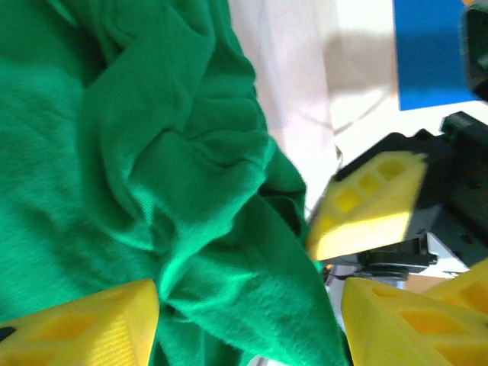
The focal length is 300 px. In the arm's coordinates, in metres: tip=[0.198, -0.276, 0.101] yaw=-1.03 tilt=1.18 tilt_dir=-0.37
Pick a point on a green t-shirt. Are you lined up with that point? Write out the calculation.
Green t-shirt: pixel (145, 169)
Spot straight below the gripper: (180, 287)
Offset right in the picture ≈ -0.013 m
Offset up in the picture ≈ 0.040 m
Picture right, in the arm's axes = (cos(yaw), sin(yaw)) = (cos(-1.03), sin(-1.03)) = (0.515, -0.857)
Picture up, in the arm's axes = (-sin(yaw), cos(yaw)) = (0.857, 0.515)
Move = offset right × picture right + offset up × picture up = -0.013 × (0.515, -0.857) + 0.040 × (0.857, 0.515) = (0.028, 0.032) m
Goal = tip + move = (0.198, -0.276) + (0.028, 0.032) = (0.226, -0.244) m
Length of the move = √(0.028² + 0.032²) = 0.043 m
Lined up (within 0.02 m)? 0.043 ≥ 0.02, so no
